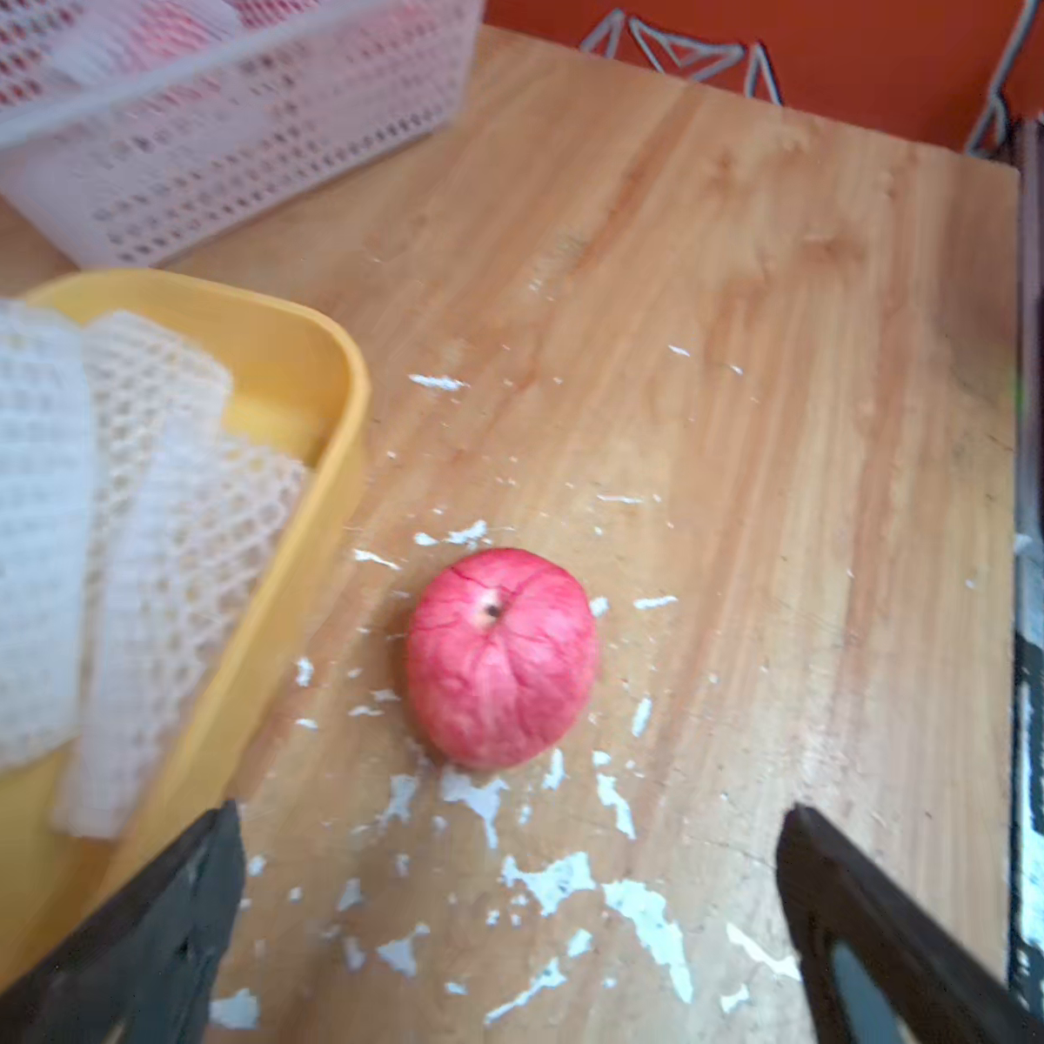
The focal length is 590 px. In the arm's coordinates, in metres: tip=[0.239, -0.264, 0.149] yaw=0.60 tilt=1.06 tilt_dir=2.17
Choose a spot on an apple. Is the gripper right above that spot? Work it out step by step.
Apple: at (502, 636)
Going straight down, the gripper lands at: (505, 882)
Gap right in the picture ≈ -0.002 m
Gap up in the picture ≈ 0.059 m
Picture right, in the arm's axes = (cos(yaw), sin(yaw)) = (cos(0.60), sin(0.60)) = (0.825, 0.565)
Picture up, in the arm's axes = (-sin(yaw), cos(yaw)) = (-0.565, 0.825)
Move = gap right × picture right + gap up × picture up = -0.002 × (0.825, 0.565) + 0.059 × (-0.565, 0.825) = (-0.035, 0.048) m
New position = tip + move = (0.239, -0.264) + (-0.035, 0.048) = (0.204, -0.216) m
Length of the move = √((-0.035)² + 0.048²) = 0.059 m
Lined up (within 0.02 m)? 0.059 ≥ 0.02, so no
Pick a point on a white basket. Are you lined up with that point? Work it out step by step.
White basket: at (143, 161)
Going straight down, the gripper lands at: (505, 882)
Gap right in the picture ≈ -0.184 m
Gap up in the picture ≈ 0.286 m
Picture right, in the arm's axes = (cos(yaw), sin(yaw)) = (cos(0.60), sin(0.60)) = (0.825, 0.565)
Picture up, in the arm's axes = (-sin(yaw), cos(yaw)) = (-0.565, 0.825)
Move = gap right × picture right + gap up × picture up = -0.184 × (0.825, 0.565) + 0.286 × (-0.565, 0.825) = (-0.313, 0.132) m
New position = tip + move = (0.239, -0.264) + (-0.313, 0.132) = (-0.074, -0.132) m
Length of the move = √((-0.313)² + 0.132²) = 0.340 m
Lined up (within 0.02 m)? 0.340 ≥ 0.02, so no
